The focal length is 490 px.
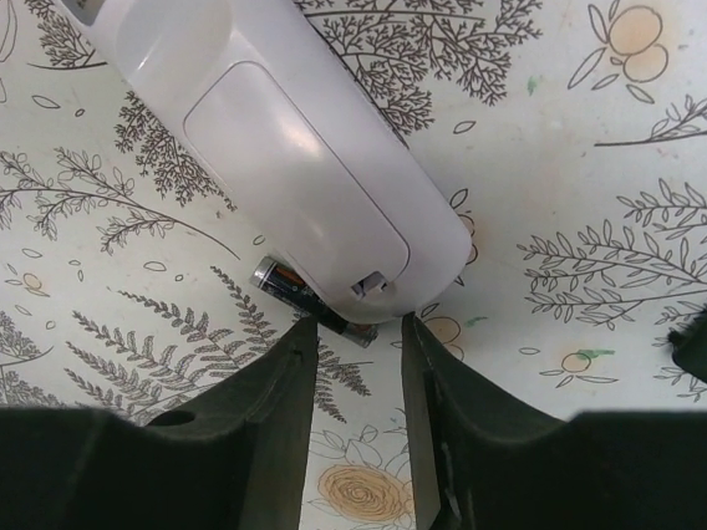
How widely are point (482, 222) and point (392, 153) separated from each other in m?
0.034

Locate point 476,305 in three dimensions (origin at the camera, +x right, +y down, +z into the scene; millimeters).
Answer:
(37, 12, 147)

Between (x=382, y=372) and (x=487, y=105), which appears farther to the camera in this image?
(x=382, y=372)

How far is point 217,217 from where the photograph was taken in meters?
0.153

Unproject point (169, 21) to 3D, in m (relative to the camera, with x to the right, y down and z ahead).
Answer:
(-0.039, -0.052, 0.104)

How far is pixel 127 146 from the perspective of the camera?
148mm

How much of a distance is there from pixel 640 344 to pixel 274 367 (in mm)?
108

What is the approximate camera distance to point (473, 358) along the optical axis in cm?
15.8

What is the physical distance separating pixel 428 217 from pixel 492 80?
0.116 ft

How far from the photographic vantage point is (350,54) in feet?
0.391

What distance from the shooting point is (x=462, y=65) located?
114mm

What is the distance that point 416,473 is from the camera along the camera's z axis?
10.8 cm

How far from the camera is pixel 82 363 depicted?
0.209 m

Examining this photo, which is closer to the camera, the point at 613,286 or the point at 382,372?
the point at 613,286

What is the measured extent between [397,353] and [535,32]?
10.3 cm

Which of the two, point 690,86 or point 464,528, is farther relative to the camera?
point 690,86

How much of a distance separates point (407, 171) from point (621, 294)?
71 mm

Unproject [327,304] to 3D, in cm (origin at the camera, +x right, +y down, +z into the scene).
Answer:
(-0.7, 1.1, 13.3)

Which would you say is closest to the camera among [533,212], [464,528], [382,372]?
[464,528]

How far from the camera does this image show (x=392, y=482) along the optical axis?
20.1 centimetres

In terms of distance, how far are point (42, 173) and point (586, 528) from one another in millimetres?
180

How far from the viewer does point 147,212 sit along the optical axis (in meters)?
0.159

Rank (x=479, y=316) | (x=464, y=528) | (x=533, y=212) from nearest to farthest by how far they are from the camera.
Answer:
(x=464, y=528) < (x=533, y=212) < (x=479, y=316)
